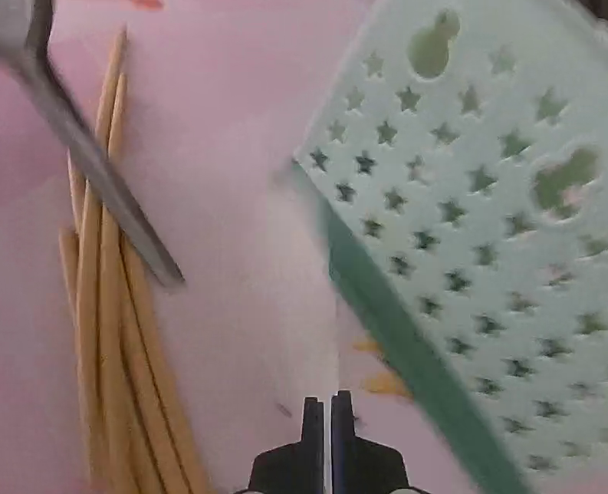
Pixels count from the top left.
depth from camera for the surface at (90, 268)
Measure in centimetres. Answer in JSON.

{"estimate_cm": 18.3}

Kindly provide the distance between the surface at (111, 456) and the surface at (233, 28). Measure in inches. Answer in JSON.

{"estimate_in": 12.6}

